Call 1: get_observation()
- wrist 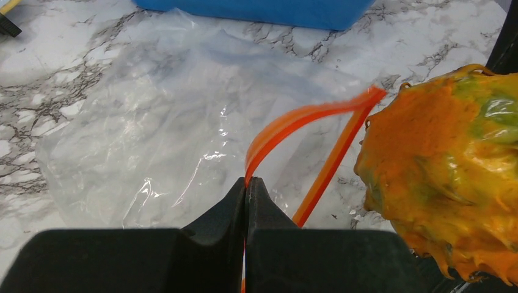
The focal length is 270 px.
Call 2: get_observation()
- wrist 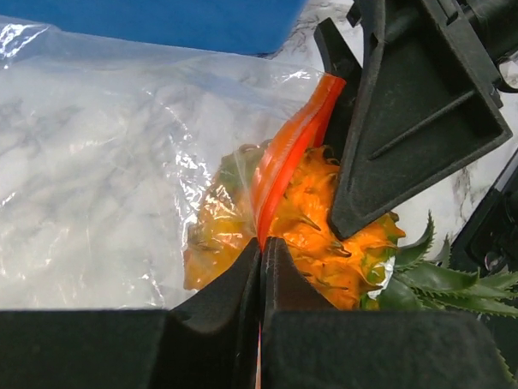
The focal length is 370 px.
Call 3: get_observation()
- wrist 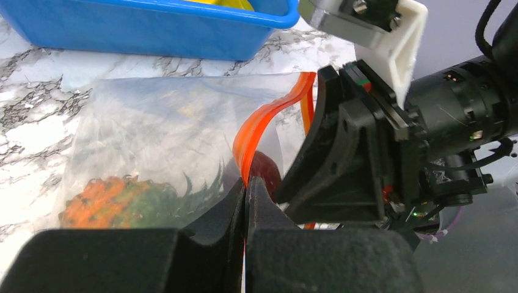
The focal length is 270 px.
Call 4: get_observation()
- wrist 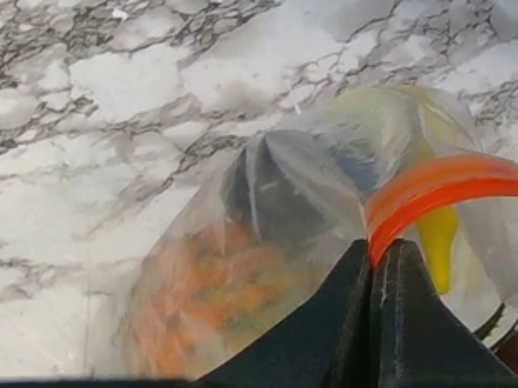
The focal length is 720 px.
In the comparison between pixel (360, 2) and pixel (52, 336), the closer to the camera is pixel (52, 336).
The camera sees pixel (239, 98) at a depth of 42.4 centimeters.
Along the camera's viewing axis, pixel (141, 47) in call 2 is 42.1 centimeters out.
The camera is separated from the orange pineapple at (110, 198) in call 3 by 31.9 centimeters.
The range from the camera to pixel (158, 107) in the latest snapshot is 41.9 centimeters.
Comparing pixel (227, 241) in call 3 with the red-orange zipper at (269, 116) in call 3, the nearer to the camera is pixel (227, 241) in call 3.
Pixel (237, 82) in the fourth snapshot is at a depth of 42.7 centimeters.
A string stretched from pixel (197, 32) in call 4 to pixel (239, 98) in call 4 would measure 4.7 centimeters.
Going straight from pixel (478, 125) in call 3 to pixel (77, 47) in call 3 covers 45.5 centimeters.
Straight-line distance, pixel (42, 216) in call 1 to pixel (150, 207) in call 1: 10.9 centimeters.
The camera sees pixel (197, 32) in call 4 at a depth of 43.2 centimeters.
